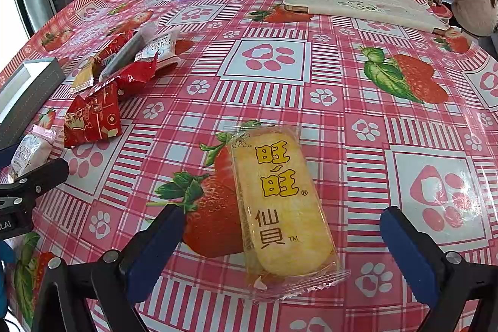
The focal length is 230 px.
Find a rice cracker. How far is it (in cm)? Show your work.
Position in the image: (282, 206)
Edges: (238, 208), (318, 195)
Apparent size = sqrt((318 - 238)^2 + (208 - 195)^2) = 81 px
True size: about 3.7 cm
Depth = focal length * true size / apparent size = 230 * 3.7 / 81 = 10.5 cm
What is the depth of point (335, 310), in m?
0.082
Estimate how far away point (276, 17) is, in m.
0.257
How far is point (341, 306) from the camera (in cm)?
8.4
